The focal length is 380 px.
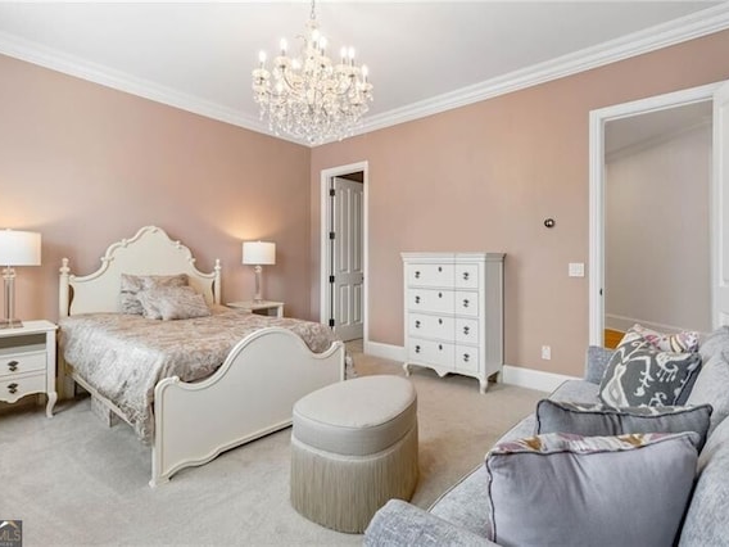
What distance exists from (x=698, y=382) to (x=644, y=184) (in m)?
5.51

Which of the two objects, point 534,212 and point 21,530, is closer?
point 21,530

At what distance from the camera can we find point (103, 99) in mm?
3344

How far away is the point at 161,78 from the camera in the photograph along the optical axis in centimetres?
349

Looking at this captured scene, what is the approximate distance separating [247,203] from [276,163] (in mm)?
696

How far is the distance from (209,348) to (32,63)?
2.84 meters

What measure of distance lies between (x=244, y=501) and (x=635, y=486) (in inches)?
66.4

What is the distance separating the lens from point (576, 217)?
3.25 metres

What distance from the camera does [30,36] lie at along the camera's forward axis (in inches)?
111

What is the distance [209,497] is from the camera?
6.03ft

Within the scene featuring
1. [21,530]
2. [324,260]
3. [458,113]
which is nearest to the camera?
[21,530]

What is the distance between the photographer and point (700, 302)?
4.92m

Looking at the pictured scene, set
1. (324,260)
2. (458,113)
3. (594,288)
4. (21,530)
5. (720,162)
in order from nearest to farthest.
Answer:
(21,530) → (720,162) → (594,288) → (458,113) → (324,260)

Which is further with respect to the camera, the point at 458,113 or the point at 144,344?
the point at 458,113

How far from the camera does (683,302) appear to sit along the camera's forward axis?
5.13 meters

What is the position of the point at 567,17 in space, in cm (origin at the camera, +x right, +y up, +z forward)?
(140, 176, 269)

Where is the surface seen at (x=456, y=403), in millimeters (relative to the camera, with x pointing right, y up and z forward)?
(735, -1050, 3126)

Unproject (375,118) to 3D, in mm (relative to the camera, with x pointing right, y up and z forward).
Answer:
(120, 1790, 4455)

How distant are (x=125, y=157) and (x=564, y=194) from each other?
155 inches

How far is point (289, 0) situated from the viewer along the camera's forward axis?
2.45 meters

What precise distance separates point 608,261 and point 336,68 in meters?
5.80

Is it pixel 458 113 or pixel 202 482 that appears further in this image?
pixel 458 113

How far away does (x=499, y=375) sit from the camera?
3.68 m
